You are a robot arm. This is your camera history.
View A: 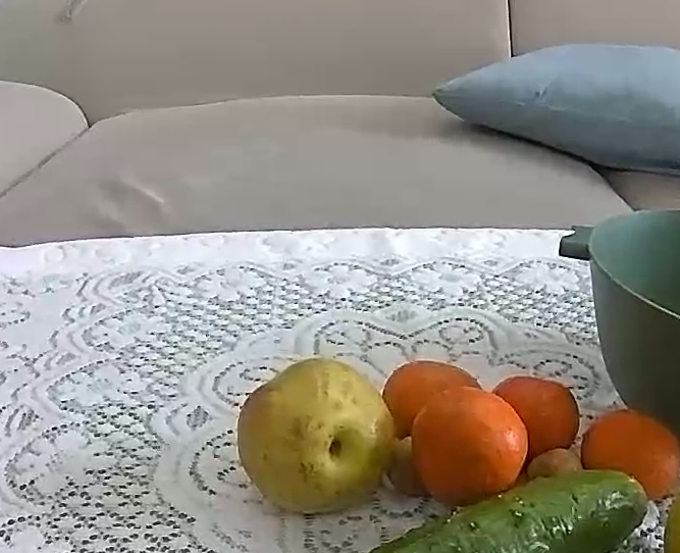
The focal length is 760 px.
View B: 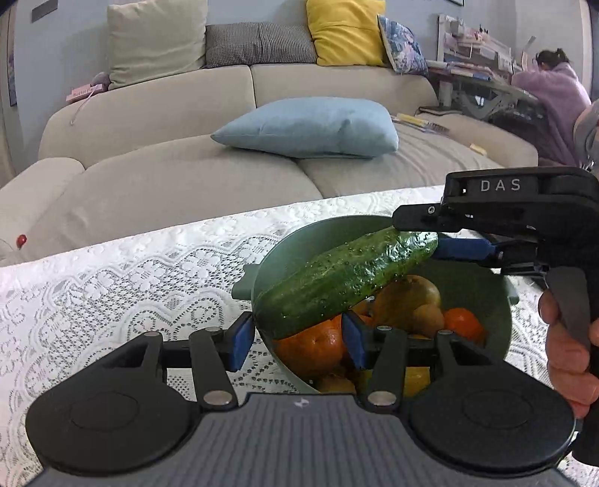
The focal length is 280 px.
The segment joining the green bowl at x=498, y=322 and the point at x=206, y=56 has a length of 129.0 centimetres.
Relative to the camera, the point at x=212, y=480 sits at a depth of 3.6 centimetres.
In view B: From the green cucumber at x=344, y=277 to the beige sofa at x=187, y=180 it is 51.1 centimetres.
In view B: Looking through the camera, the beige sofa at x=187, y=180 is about 55.0 centimetres away.
